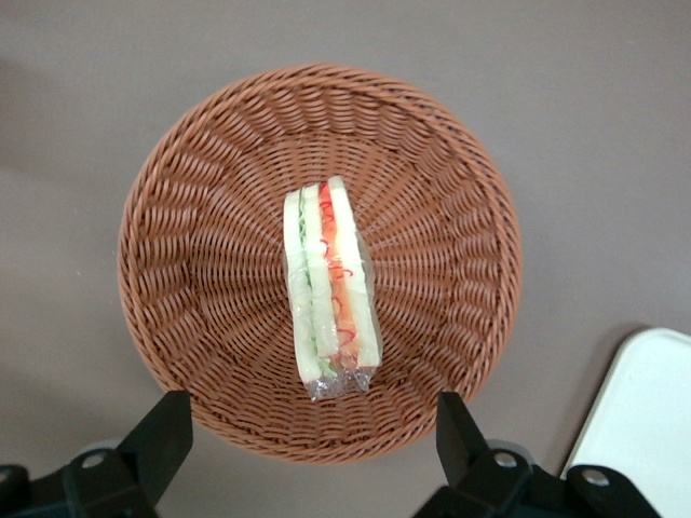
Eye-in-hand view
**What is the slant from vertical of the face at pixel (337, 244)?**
53°.

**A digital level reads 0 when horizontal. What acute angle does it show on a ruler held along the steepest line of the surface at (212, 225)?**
5°.

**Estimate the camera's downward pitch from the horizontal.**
84°.

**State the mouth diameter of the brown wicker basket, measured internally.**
27 centimetres.

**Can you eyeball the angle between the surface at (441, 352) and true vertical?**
29°.

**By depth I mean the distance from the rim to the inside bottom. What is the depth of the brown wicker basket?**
5 centimetres.

